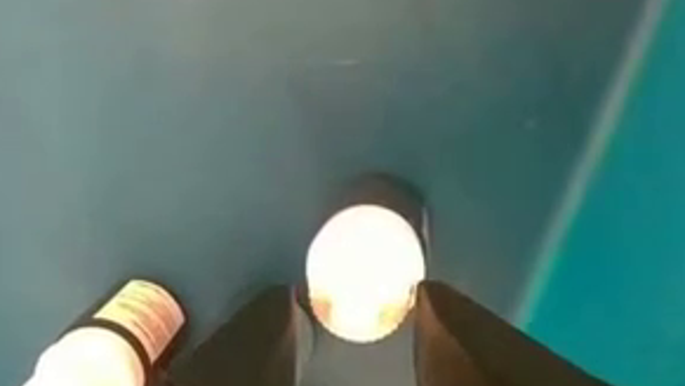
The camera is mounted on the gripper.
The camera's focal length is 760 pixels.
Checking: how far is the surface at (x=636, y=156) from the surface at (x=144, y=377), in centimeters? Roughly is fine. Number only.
9

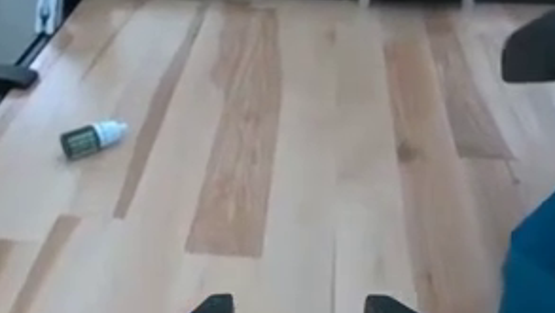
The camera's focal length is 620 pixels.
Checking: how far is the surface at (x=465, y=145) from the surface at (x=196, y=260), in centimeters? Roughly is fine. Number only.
22

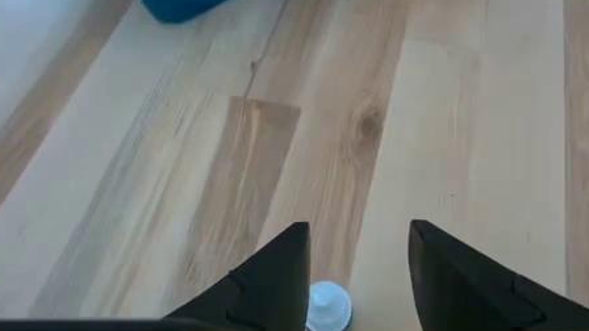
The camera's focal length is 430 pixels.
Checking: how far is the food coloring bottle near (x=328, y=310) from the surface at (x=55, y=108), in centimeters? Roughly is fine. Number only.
19

